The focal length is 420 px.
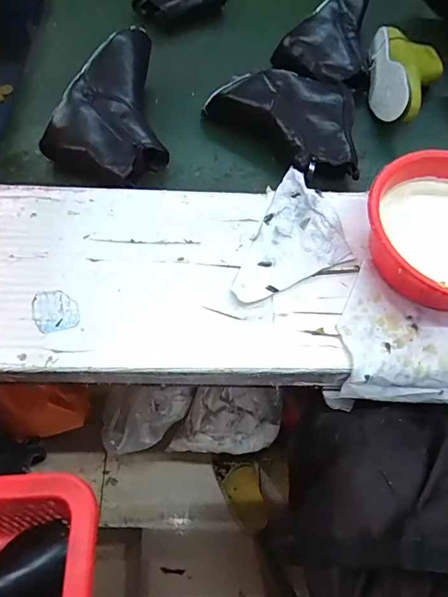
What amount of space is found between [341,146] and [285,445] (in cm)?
75.6

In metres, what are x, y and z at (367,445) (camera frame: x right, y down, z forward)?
(0.161, 0.166, 0.476)

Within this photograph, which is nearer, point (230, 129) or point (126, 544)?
point (230, 129)

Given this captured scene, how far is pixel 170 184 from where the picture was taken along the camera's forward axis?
0.610 m

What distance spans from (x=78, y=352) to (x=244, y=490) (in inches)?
29.96

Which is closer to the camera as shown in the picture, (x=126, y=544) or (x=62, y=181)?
(x=62, y=181)

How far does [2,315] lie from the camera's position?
0.447 m

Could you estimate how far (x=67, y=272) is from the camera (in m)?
0.472

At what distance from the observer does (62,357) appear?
1.409 ft

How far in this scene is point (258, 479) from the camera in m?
1.052

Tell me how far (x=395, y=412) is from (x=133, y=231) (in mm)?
385

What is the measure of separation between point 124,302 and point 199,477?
0.769 metres

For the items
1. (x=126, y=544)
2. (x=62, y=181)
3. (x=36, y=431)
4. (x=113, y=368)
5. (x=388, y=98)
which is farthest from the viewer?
(x=126, y=544)

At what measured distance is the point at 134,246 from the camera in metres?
0.492

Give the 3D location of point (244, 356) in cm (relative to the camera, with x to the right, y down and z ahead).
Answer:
(2.1, 6.1, 44.2)

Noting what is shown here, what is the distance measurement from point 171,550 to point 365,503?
737 millimetres

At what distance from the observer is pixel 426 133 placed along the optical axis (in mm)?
672

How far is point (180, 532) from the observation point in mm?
1014

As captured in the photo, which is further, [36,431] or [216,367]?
[36,431]

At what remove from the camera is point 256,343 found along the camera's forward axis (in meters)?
0.451

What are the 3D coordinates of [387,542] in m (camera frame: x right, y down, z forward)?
(0.151, 0.226, 0.390)

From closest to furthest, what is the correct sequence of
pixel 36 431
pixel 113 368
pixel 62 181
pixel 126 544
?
1. pixel 113 368
2. pixel 62 181
3. pixel 36 431
4. pixel 126 544

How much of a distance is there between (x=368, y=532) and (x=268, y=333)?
0.718 feet
